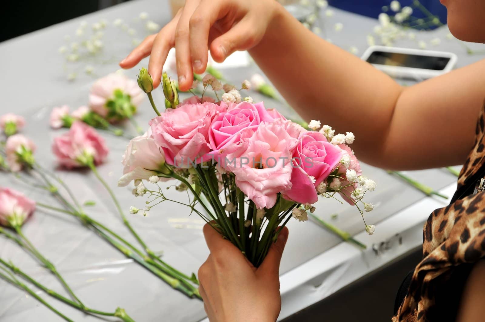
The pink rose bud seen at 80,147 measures 7 cm across.
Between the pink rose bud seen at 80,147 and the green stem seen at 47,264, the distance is 18 cm.
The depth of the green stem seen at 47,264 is 80 cm.
